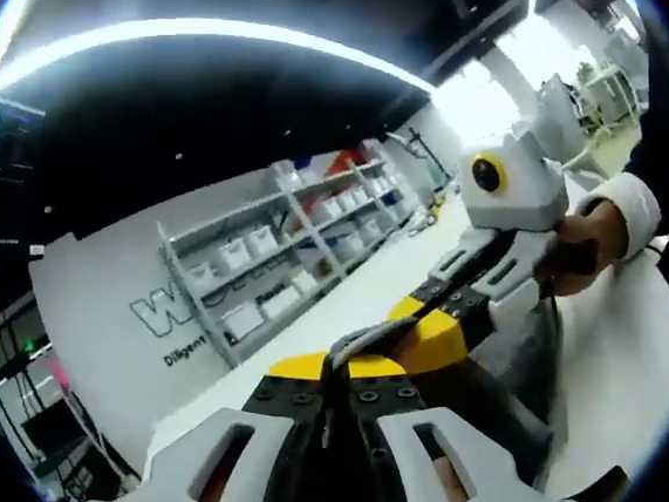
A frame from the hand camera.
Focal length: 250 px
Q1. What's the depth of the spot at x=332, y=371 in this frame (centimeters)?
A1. 9.2 cm.

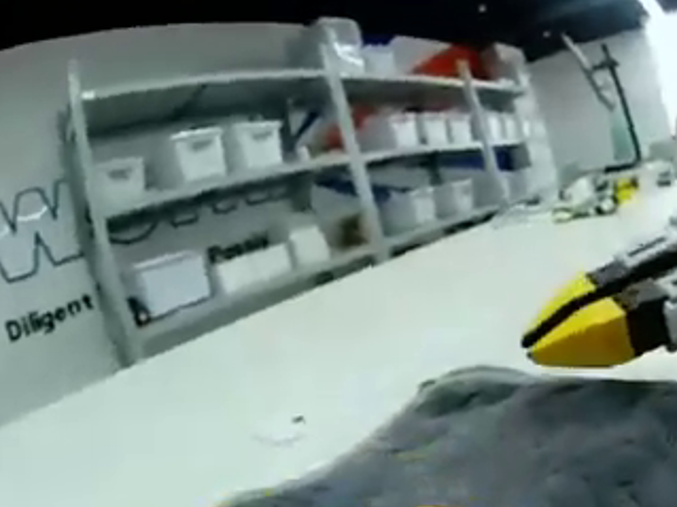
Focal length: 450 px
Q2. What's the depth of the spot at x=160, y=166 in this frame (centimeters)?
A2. 207.6 cm.

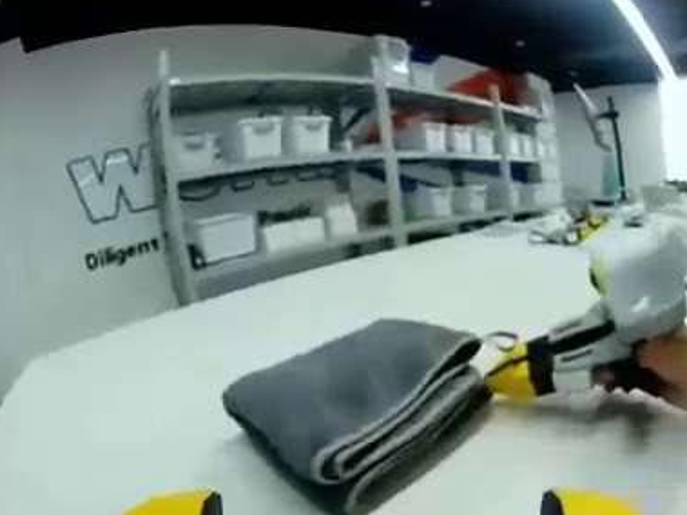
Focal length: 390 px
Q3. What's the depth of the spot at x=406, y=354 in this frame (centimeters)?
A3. 29.7 cm.

